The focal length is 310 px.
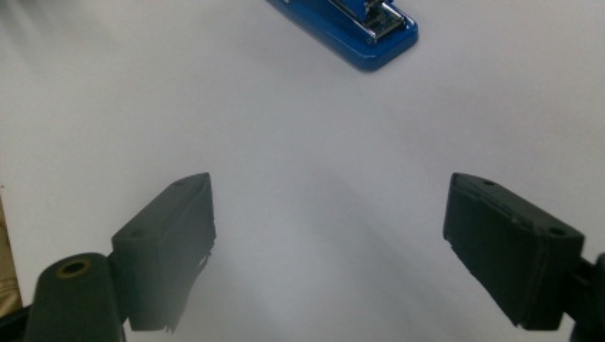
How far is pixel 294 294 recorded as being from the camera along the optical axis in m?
0.148

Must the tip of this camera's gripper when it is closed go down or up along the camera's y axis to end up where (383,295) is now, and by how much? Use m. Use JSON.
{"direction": "down", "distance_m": 0.051}

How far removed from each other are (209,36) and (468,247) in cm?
23.3

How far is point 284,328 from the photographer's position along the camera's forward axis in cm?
14.2

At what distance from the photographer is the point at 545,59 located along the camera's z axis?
18.5 cm

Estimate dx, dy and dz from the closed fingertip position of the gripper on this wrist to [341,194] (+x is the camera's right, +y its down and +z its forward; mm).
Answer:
(12, 6, 54)

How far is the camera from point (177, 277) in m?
0.071

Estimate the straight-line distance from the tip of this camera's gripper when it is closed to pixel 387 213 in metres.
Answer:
0.060

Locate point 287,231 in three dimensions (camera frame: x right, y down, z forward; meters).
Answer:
(-0.008, 0.032, 0.162)

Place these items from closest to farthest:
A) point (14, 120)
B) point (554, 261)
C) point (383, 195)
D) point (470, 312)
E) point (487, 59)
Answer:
point (554, 261) → point (470, 312) → point (383, 195) → point (487, 59) → point (14, 120)

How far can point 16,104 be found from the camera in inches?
9.34

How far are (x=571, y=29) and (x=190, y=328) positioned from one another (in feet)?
0.913

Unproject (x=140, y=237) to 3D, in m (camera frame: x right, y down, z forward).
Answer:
(-0.033, 0.014, 0.064)

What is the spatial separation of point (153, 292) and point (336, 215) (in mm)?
109

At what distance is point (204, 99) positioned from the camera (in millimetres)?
212

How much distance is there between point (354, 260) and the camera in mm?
151

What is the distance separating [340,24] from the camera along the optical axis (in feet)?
0.675

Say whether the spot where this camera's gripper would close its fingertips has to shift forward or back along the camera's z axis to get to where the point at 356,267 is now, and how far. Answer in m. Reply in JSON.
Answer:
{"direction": "forward", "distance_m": 0.037}

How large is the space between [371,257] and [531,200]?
3.27 inches

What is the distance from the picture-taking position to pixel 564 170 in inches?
6.09

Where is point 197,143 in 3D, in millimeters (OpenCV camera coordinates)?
(-66, -17, 196)

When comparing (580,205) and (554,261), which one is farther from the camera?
(580,205)

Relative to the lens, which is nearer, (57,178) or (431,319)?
(431,319)

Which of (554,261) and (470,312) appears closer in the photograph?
(554,261)

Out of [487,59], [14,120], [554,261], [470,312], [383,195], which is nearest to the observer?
[554,261]

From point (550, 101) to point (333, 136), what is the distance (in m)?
0.123

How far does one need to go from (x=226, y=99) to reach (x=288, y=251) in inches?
4.42
